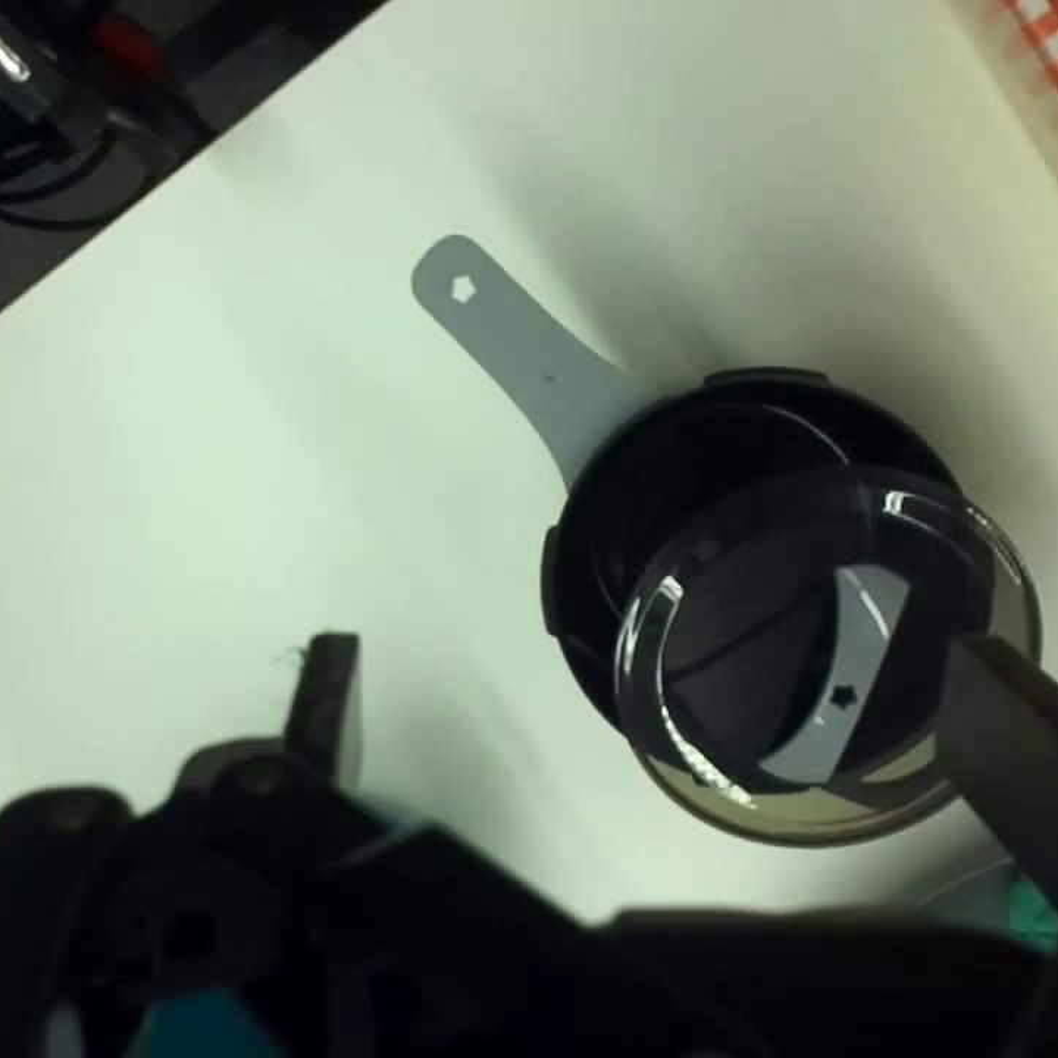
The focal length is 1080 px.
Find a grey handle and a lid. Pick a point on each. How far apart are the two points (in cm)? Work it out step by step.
Grey handle: pixel (573, 394), depth ≈ 31.2 cm
Lid: pixel (816, 585), depth ≈ 27.9 cm
Difference in the image plane ≈ 7.9 cm
Depth difference = 31.2 - 27.9 = 3.3 cm
Distance = √(difference in the image plane² + depth difference²) = √(7.9² + 3.3²) = 8.6 cm
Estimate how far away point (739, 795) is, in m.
0.30
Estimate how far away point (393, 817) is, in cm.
41.8
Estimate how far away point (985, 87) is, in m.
0.34
